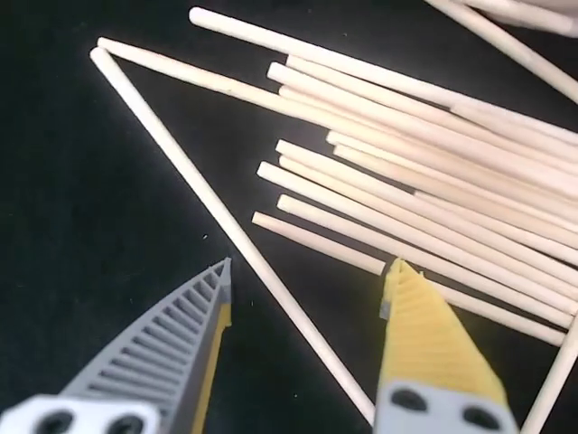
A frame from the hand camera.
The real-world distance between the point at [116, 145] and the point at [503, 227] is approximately 14.7 cm.
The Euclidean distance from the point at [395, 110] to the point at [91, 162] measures 11.3 cm.
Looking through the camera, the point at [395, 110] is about 15.1 cm away.
